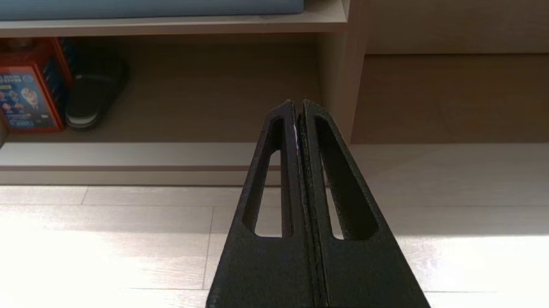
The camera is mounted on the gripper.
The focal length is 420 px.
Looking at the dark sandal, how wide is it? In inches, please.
4.3 inches

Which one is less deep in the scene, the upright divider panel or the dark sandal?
The upright divider panel

